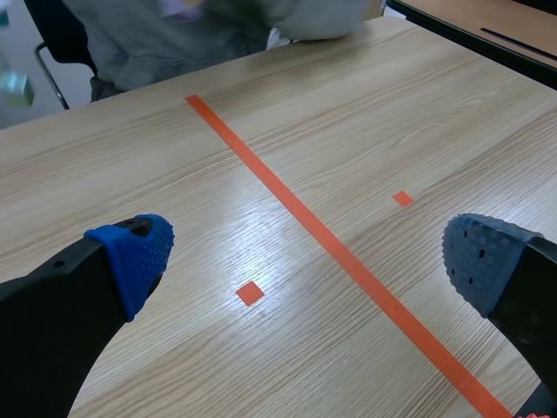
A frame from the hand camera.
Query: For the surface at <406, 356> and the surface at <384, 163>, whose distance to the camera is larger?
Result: The surface at <384, 163>
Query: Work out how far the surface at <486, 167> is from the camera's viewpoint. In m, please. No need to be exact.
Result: Around 0.42 m
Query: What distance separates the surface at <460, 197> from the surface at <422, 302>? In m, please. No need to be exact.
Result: Around 0.15 m
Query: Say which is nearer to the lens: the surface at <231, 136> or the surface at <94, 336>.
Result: The surface at <94, 336>
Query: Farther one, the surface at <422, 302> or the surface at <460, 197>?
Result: The surface at <460, 197>
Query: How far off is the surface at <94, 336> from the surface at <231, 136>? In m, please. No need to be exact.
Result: Around 0.38 m
